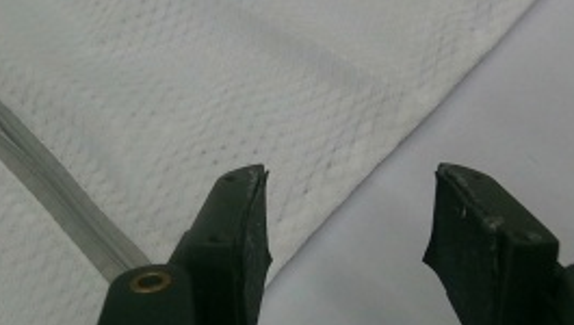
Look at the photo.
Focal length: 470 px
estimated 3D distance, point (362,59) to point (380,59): 0.7 cm.
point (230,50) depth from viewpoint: 21.1 cm.
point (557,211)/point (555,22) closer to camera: Point (557,211).
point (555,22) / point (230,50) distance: 13.7 cm.
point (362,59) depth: 19.4 cm.
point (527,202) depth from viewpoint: 15.1 cm.
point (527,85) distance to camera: 17.6 cm.
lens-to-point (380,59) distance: 19.3 cm.
